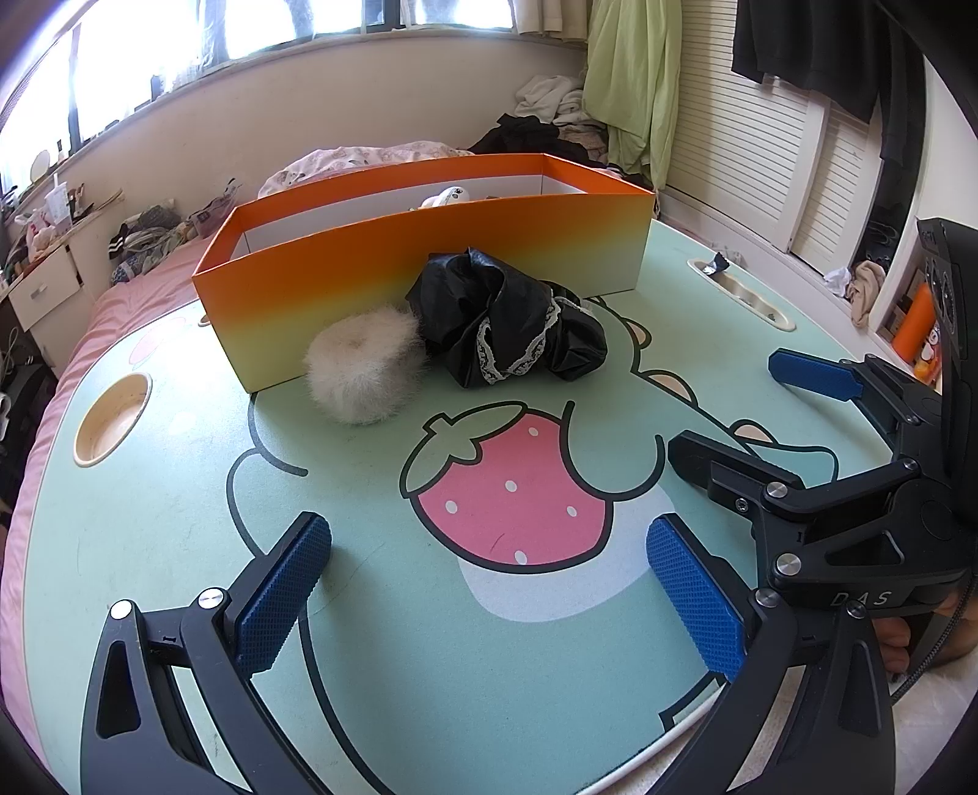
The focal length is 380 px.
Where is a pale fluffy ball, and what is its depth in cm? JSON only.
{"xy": [365, 362], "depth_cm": 13.5}
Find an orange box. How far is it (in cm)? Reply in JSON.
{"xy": [310, 255], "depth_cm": 13.1}
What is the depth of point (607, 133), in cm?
108.4
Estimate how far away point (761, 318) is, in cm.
21.9
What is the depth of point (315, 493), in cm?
12.9
